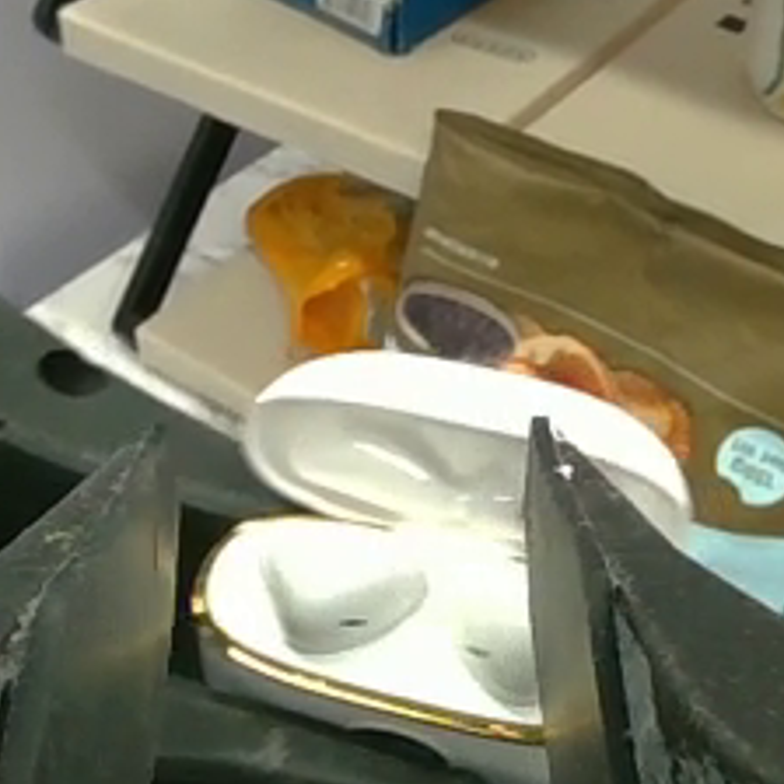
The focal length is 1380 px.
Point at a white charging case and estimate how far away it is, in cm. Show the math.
Position in the image: (369, 614)
Edge pixels: (379, 737), (502, 372)
Size in pixels = √((502 − 379)² + (737 − 372)²) = 385 px
Physical size ≈ 4.3 cm
Distance = focal length × physical size / size in pixels = 1380 × 4.3 / 385 = 15.4 cm
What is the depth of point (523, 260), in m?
0.51
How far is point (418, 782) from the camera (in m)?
0.15
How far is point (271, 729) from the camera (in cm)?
15.3
